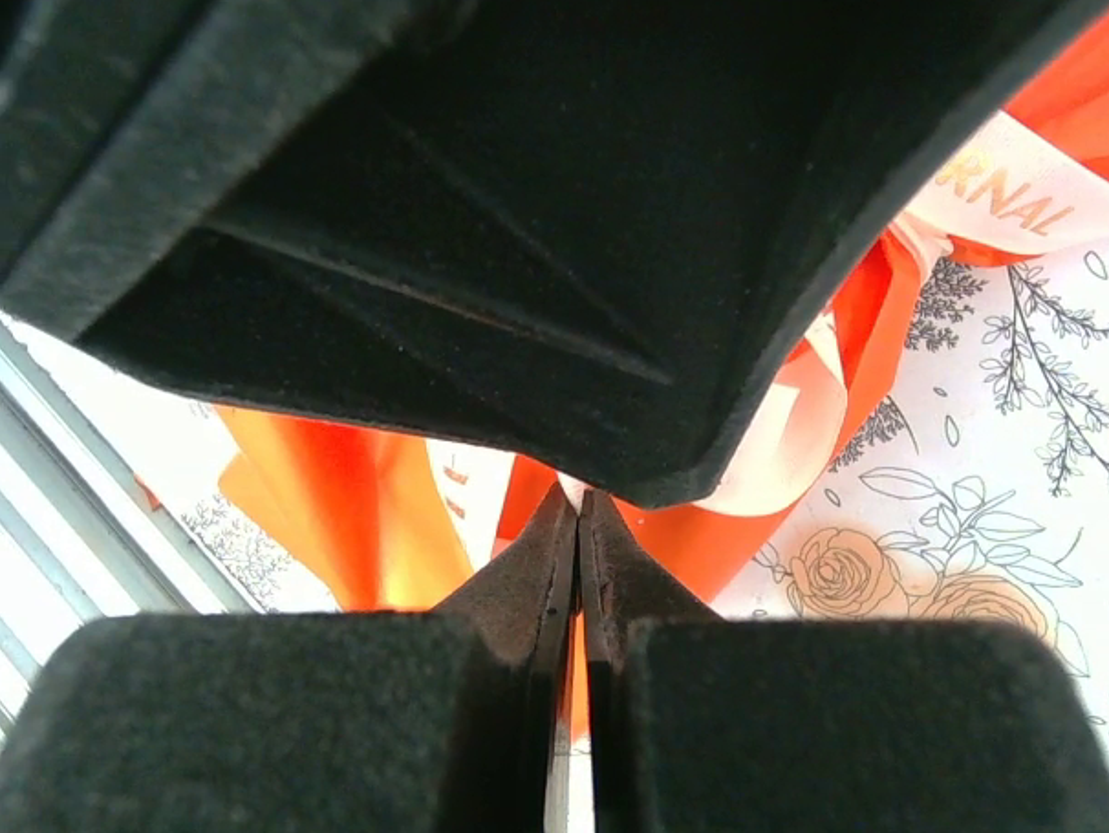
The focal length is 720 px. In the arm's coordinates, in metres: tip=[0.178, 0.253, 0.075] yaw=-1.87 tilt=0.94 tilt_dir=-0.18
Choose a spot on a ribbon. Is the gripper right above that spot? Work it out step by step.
Ribbon: at (667, 537)
Where the gripper would land: (619, 486)
Offset right in the image ~ 0.017 m
Offset up in the image ~ -0.008 m
Image right, in the arm's axes = (cos(yaw), sin(yaw)) = (cos(-1.87), sin(-1.87)) = (-0.295, -0.956)
Image up, in the arm's axes = (-sin(yaw), cos(yaw)) = (0.956, -0.295)
Move = offset right * image right + offset up * image up = 0.017 * (-0.295, -0.956) + (-0.008) * (0.956, -0.295) = (-0.013, -0.014) m
Goal = tip + move = (0.178, 0.253) + (-0.013, -0.014) = (0.165, 0.239) m
Length of the move = sqrt((-0.013)**2 + (-0.014)**2) = 0.019 m
Lined up (within 0.02 m)? 0.019 < 0.02, so yes
